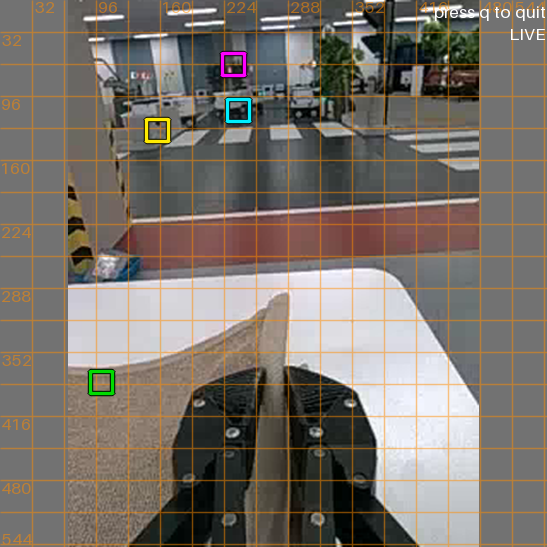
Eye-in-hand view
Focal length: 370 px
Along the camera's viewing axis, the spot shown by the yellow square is 6.71 m out.
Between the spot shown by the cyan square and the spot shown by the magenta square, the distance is 2.70 m.
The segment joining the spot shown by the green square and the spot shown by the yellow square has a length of 7.26 m.
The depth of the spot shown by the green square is 0.31 m.
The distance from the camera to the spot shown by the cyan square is 10.21 m.
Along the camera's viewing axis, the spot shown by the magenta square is 11.66 m out.
